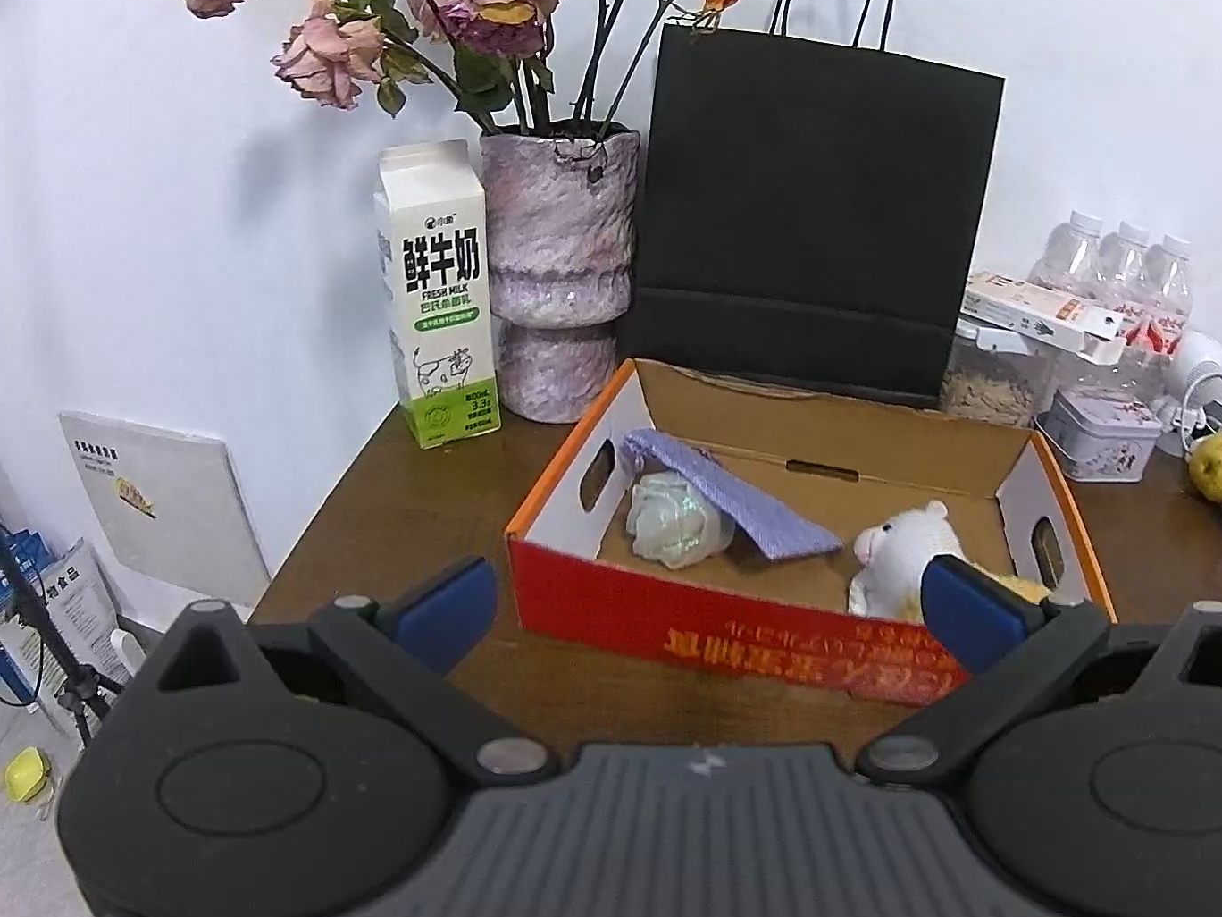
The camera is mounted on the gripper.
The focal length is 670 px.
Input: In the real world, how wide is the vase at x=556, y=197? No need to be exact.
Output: 11 centimetres
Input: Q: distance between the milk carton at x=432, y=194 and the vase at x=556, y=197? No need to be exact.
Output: 9 centimetres
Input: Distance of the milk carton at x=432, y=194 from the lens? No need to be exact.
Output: 42 centimetres
